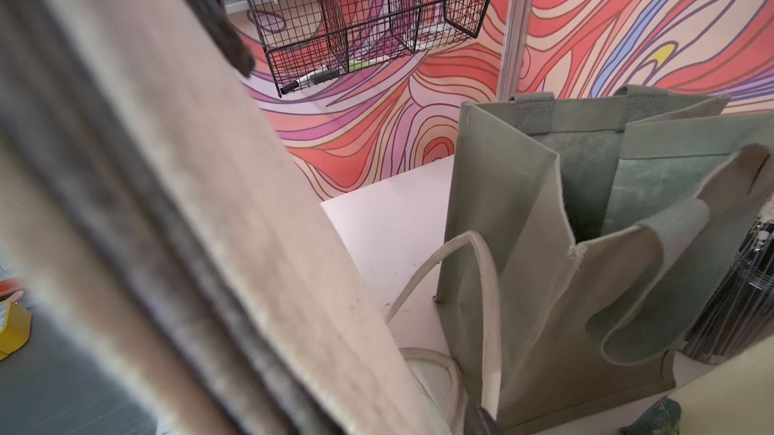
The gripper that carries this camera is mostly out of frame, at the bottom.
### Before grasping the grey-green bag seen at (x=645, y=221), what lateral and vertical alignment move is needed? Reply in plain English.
Slide 5.5 inches to the right and 1.2 inches up.

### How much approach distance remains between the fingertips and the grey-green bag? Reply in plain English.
Still 3.7 inches.

